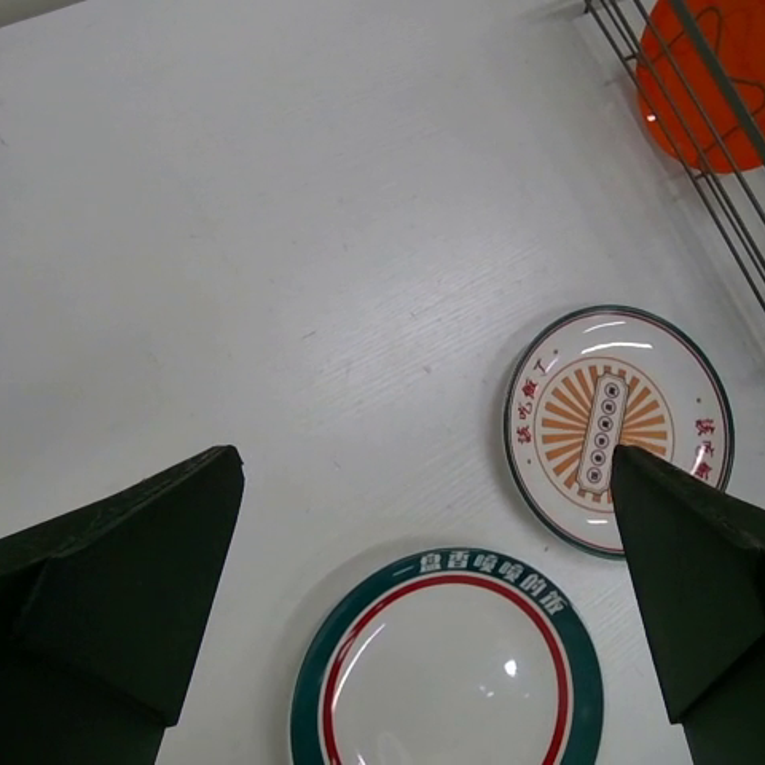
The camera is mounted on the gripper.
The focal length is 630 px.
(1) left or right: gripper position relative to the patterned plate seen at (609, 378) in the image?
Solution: left
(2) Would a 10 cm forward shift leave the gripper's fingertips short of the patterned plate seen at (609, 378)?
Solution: yep
